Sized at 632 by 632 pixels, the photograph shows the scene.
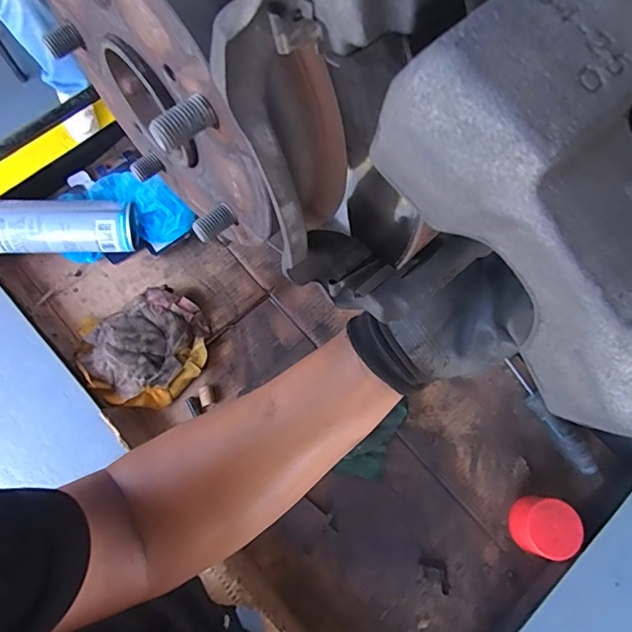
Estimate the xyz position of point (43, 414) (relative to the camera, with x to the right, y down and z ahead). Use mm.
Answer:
(-764, 274, 1397)

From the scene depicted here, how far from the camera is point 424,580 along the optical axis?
1.896 ft

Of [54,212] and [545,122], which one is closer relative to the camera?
[545,122]

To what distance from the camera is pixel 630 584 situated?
130.8 cm

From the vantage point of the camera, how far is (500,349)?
293mm

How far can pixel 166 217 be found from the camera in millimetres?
631

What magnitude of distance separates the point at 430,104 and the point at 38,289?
0.67 metres

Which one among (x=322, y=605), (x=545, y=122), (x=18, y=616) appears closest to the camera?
(x=545, y=122)

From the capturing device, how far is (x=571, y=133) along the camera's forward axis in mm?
97

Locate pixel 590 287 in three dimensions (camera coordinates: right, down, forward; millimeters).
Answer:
(57, -6, 104)

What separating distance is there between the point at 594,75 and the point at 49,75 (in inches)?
68.91

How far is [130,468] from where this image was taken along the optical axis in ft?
1.10

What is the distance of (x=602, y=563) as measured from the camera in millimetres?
1381

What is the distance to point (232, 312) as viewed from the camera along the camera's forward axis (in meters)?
0.66

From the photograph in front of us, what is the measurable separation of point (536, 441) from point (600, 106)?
0.62 meters

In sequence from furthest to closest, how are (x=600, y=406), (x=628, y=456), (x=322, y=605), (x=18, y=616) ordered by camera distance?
1. (x=628, y=456)
2. (x=322, y=605)
3. (x=18, y=616)
4. (x=600, y=406)

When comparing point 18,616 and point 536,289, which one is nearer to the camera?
point 536,289

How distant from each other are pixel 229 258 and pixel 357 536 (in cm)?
38.8

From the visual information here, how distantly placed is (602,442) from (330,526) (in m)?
0.36

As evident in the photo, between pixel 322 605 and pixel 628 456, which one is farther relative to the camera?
pixel 628 456

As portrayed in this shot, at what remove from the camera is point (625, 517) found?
1409 millimetres

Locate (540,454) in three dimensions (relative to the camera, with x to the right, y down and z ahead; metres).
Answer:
(0.285, 0.175, 0.634)

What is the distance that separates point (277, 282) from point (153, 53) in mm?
488
